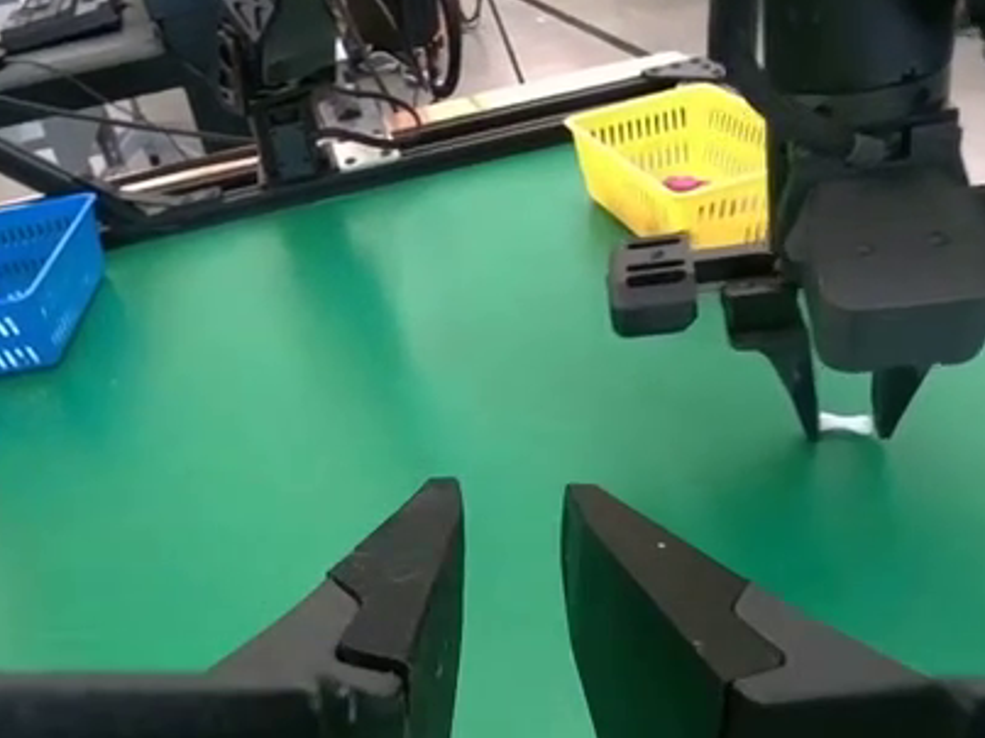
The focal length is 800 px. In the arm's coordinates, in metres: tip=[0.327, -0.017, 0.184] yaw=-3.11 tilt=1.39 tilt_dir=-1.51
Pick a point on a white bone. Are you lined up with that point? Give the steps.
White bone: pixel (846, 426)
Where the gripper would land, going straight down: below the picture
Error right in the picture ~ 0.143 m
Error up in the picture ~ 0.203 m
Picture right, in the arm's axes = (cos(yaw), sin(yaw)) = (cos(-3.11), sin(-3.11)) = (-1.000, -0.032)
Picture up, in the arm's axes = (-sin(yaw), cos(yaw)) = (0.032, -1.000)
Move = error right * picture right + error up * picture up = 0.143 * (-1.000, -0.032) + 0.203 * (0.032, -1.000) = (-0.137, -0.208) m
New position = tip + move = (0.327, -0.017) + (-0.137, -0.208) = (0.190, -0.225) m
Length of the move = sqrt((-0.137)**2 + (-0.208)**2) = 0.249 m
Lined up (within 0.02 m)? 0.249 >= 0.02, so no
